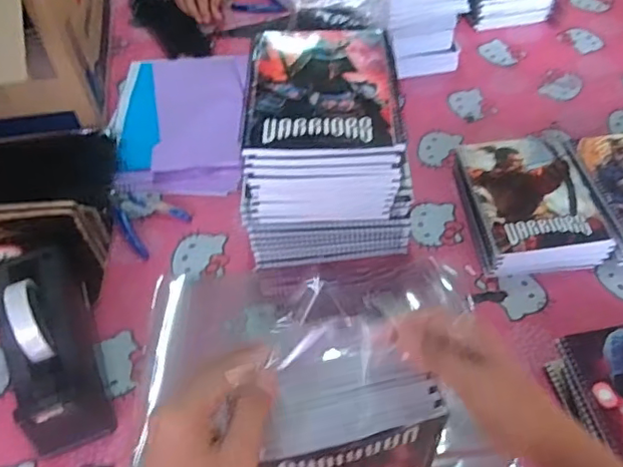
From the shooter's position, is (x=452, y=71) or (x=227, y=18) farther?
(x=227, y=18)

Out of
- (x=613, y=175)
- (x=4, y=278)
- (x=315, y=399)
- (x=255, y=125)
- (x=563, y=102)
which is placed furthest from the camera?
(x=563, y=102)

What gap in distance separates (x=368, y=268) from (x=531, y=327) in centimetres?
21.9

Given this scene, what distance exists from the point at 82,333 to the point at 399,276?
1.239ft

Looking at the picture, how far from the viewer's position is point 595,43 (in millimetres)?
1052

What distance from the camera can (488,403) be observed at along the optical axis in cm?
37.9

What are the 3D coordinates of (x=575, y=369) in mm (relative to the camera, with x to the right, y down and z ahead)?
(279, 144, 577)

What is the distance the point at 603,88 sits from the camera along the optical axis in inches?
38.13

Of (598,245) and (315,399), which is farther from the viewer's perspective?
(598,245)

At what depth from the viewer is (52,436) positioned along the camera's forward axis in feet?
1.906

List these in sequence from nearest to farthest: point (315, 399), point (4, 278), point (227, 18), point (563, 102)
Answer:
1. point (315, 399)
2. point (4, 278)
3. point (563, 102)
4. point (227, 18)

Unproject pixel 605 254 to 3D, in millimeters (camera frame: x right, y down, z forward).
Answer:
(381, 27, 705)

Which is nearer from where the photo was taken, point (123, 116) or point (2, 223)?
point (2, 223)

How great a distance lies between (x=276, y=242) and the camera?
0.730m

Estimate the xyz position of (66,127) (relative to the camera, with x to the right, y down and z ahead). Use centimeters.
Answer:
(-38.4, -16.7, 95.1)

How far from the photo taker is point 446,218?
793 mm

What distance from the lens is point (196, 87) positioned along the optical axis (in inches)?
38.68

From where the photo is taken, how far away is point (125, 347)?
0.699 meters

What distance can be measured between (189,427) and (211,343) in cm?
35.7

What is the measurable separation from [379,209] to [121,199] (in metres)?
0.380

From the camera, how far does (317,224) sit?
702 mm

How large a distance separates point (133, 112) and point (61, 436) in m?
0.547

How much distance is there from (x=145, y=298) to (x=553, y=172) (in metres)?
0.565
